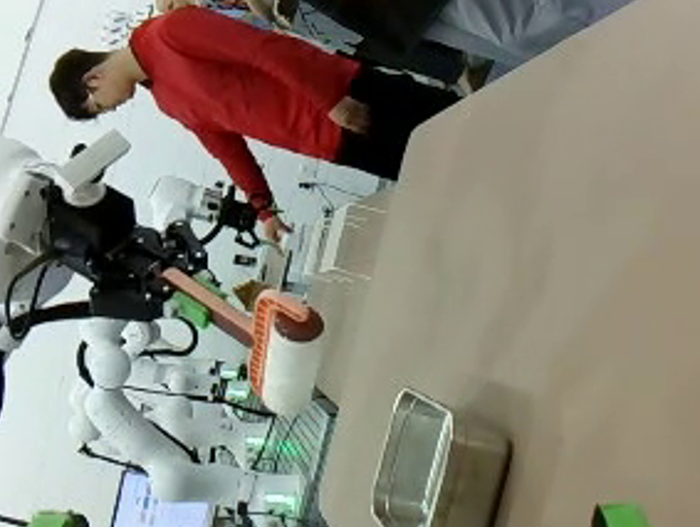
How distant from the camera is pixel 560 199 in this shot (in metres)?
0.73

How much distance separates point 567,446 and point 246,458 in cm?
245.0

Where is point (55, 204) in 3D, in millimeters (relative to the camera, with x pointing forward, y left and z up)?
(800, 273, 56)

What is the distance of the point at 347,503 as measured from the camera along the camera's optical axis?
1140 millimetres

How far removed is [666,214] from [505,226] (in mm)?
293

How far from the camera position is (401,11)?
80.38 inches

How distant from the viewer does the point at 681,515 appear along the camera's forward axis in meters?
0.45

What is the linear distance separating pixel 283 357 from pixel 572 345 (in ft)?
0.81

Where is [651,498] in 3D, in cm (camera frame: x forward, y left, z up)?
(48.4, -17.4, -13.5)

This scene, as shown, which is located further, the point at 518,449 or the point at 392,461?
the point at 392,461

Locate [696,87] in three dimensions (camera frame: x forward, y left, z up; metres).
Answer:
(0.551, -0.227, 0.117)

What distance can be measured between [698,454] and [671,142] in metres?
0.22

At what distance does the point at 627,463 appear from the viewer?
0.52m

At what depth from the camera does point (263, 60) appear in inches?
82.26

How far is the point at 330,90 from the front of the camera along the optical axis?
6.866 feet

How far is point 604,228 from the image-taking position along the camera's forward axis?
2.097 feet

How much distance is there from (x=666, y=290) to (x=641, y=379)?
57 millimetres

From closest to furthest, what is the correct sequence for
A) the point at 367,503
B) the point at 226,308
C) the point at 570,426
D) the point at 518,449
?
the point at 570,426
the point at 518,449
the point at 226,308
the point at 367,503

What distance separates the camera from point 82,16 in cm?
445.4

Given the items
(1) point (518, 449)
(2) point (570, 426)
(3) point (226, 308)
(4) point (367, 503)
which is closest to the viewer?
(2) point (570, 426)

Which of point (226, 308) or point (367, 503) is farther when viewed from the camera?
point (367, 503)

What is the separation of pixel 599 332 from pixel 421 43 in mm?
1798
